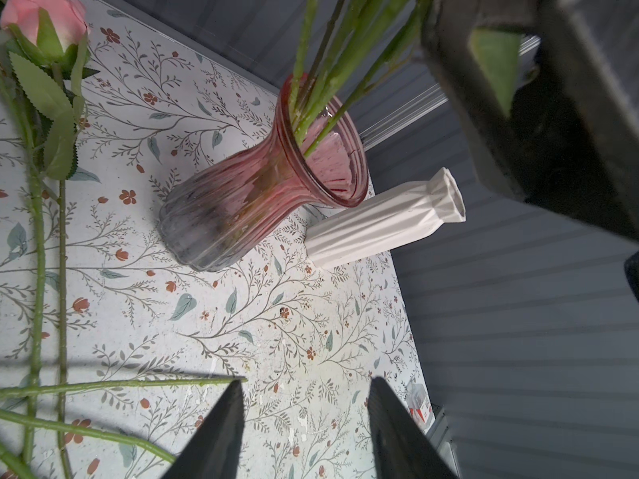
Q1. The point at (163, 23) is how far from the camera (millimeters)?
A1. 374

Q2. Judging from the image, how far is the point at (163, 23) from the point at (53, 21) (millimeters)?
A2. 195

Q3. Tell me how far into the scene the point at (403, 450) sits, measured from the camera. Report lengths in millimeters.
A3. 65

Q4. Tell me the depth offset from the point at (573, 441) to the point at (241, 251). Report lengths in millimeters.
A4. -278

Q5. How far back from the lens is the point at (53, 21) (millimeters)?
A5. 217

